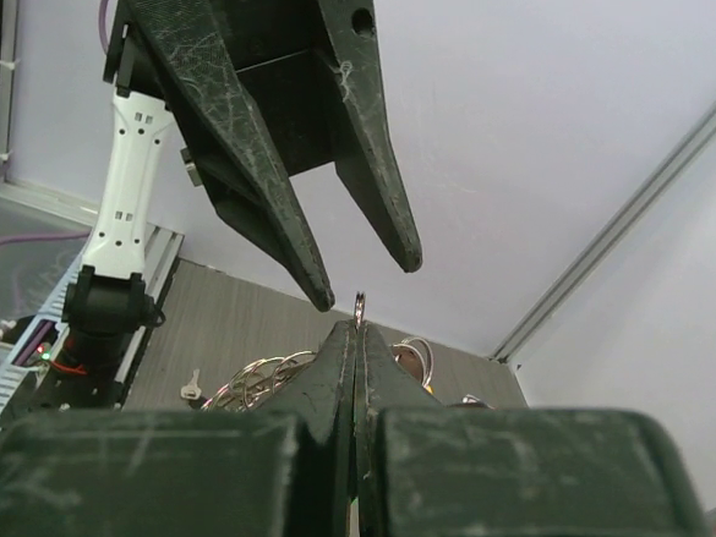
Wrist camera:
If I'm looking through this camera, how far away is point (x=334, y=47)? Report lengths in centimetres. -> Around 15 centimetres.
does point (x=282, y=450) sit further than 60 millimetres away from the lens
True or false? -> False
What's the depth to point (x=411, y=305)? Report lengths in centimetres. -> Somewhere near 99 centimetres.
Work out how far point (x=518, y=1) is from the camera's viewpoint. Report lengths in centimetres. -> Roughly 68 centimetres from the viewpoint.
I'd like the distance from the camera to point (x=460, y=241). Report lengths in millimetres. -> The depth is 909 millimetres.
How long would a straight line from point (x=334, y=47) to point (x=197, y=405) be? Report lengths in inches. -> Estimated: 22 inches.
